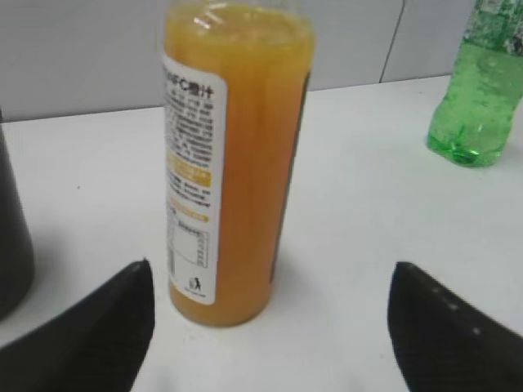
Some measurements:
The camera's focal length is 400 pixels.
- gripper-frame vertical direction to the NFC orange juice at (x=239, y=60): up
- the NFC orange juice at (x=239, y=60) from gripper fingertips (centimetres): 7.3
